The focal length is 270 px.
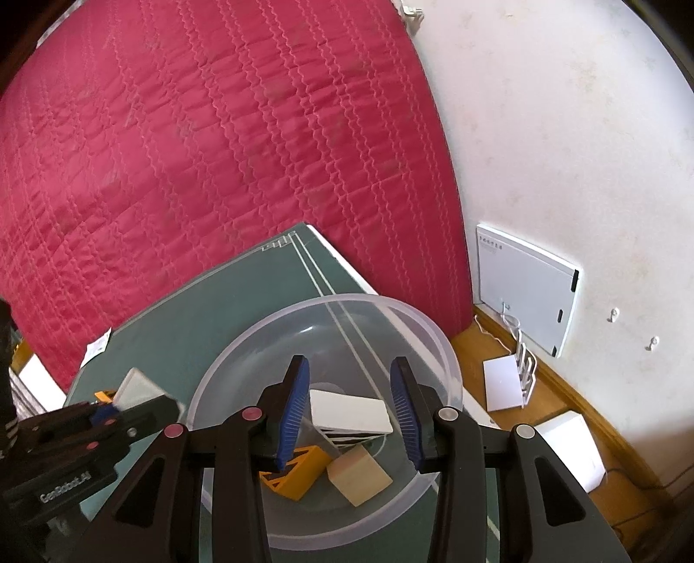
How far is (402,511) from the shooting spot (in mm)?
100

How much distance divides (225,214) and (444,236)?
668 mm

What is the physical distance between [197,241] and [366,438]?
630 millimetres

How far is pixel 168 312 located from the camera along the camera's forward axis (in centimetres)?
49.2

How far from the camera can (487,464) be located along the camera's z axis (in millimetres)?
66

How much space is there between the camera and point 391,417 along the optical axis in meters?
0.181

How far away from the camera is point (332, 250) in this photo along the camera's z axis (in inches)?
17.73

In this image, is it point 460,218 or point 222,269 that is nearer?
point 222,269

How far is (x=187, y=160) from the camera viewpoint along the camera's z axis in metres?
0.501

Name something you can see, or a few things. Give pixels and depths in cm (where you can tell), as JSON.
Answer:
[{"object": "white flat block", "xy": [350, 411], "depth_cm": 17.0}, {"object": "white wall", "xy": [563, 130]}, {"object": "paper slip", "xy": [97, 346]}, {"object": "tan wooden block", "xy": [358, 474], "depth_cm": 14.0}, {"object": "orange striped wedge", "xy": [299, 474], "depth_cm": 14.0}, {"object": "white panel", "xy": [525, 285], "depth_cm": 69.0}]

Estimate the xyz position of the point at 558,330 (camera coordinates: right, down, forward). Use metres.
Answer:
(0.615, 0.102, 0.601)

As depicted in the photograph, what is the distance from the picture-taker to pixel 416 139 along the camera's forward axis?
665 mm

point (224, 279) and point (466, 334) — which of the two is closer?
point (224, 279)

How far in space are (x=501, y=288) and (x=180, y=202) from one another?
99.9 cm

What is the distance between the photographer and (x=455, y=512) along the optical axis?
42 mm

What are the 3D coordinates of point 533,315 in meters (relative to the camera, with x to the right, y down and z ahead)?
(0.584, 0.064, 0.701)

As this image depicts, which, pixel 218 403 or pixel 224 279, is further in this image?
pixel 224 279

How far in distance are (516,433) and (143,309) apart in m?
0.791
